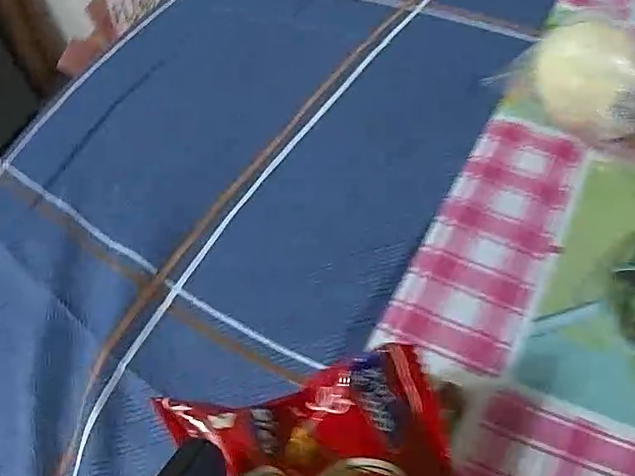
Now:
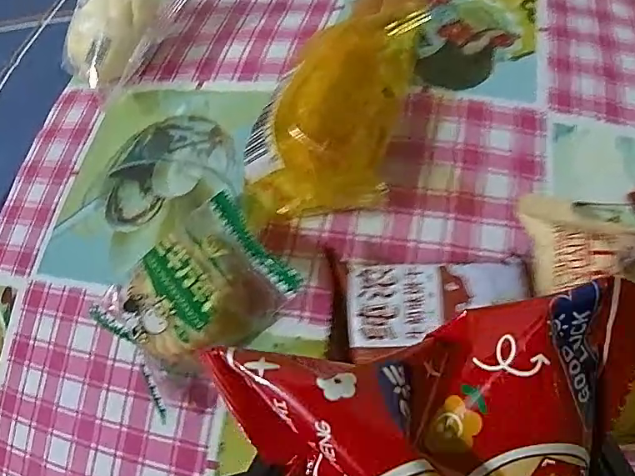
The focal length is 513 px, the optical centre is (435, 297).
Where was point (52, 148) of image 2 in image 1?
[502, 196]
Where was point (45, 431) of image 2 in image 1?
out of view
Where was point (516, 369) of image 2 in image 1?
out of view
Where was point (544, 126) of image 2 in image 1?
out of view
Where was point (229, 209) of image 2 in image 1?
out of view
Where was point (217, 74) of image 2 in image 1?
out of view
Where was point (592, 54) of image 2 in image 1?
out of view
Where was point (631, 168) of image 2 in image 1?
out of view
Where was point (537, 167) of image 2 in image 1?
out of view
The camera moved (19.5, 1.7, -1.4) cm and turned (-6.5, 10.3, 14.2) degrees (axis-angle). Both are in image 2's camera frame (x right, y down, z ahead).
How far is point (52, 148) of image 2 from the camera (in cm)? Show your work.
In image 1: (502, 196)
Lens distortion: too large to triangulate
Depth ≈ 22.2 cm
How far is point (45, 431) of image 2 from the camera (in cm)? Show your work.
In image 1: out of view, so can't triangulate
Depth ≈ 17.2 cm
